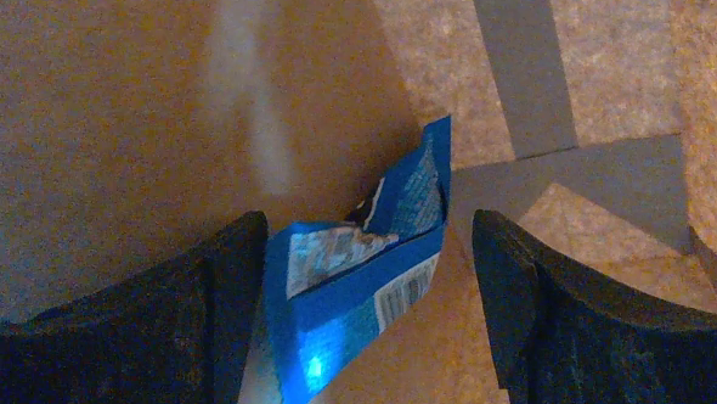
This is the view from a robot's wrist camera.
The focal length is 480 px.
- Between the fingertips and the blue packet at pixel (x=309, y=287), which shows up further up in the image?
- the fingertips
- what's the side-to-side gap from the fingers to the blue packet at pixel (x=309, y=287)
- 2cm left
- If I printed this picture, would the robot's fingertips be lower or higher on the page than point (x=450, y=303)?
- higher
